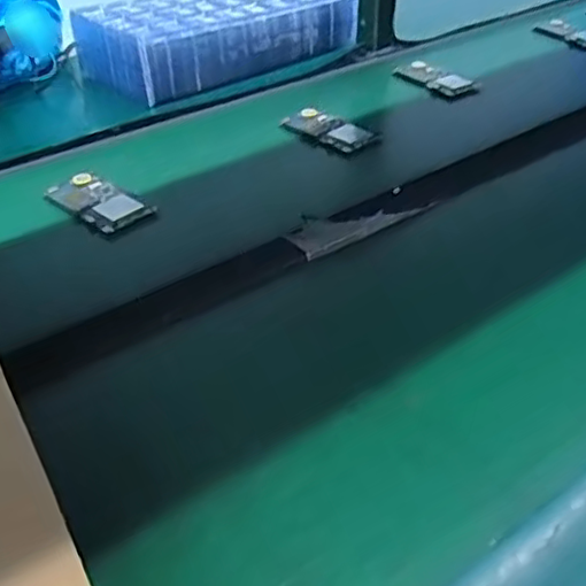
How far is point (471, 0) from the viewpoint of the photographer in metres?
1.857

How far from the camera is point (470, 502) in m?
0.433

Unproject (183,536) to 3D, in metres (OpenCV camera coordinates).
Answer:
(-0.068, 0.150, 0.425)

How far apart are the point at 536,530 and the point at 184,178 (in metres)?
0.515

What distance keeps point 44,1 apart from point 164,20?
0.241 m

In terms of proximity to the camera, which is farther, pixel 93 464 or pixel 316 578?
pixel 93 464

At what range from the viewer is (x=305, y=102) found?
1.080 m

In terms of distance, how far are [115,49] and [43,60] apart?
0.143 metres

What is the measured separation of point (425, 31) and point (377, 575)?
5.691 feet

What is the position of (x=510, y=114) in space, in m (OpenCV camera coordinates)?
(0.322, -0.264, 1.048)

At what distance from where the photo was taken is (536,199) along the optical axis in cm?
76.9

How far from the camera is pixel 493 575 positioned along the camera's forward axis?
39.1cm

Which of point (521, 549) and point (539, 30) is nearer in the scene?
point (521, 549)

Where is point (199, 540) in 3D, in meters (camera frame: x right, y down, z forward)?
(-0.057, 0.152, 0.422)

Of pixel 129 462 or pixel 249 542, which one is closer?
pixel 249 542

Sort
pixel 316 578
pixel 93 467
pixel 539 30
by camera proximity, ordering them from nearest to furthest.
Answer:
pixel 316 578 → pixel 93 467 → pixel 539 30

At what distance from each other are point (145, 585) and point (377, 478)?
15.7 centimetres

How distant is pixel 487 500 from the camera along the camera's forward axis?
17.08 inches

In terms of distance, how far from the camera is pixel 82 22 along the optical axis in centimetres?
97.2

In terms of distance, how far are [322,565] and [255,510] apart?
0.057 metres

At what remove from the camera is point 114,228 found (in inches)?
27.00

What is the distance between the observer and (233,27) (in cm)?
96.2

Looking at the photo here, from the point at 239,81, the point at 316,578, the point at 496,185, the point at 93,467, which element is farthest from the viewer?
the point at 239,81
